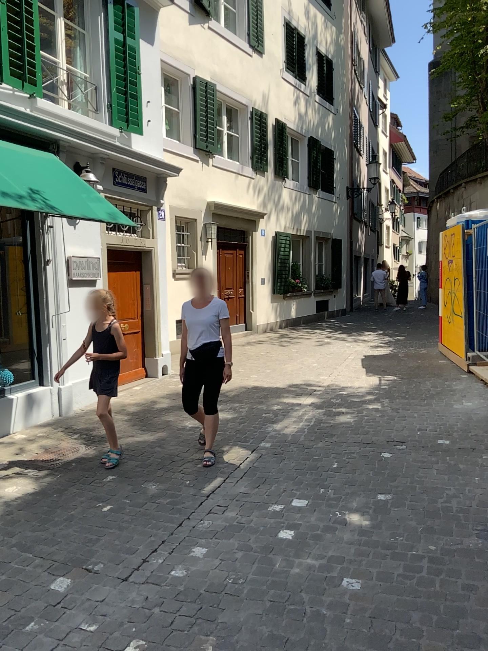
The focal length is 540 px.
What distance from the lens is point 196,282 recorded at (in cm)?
450

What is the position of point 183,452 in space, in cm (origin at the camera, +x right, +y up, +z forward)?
(-54, -112, 472)

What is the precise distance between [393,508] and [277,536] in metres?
0.81

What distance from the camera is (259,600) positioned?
2.60m

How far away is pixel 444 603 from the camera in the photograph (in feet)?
8.22

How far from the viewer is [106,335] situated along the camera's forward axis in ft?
14.5

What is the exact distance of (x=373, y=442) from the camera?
4773mm

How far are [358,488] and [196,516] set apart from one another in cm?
117

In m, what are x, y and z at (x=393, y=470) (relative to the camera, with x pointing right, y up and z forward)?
(1.13, -1.11, 4.11)

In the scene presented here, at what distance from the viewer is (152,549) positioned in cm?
312

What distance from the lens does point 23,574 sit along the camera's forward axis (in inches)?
113

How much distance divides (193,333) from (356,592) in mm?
2478

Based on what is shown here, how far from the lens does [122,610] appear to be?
2.58 meters

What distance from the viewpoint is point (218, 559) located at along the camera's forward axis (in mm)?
2984

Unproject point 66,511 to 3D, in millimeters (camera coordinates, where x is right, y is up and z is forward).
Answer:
(-1188, -1245, 3598)
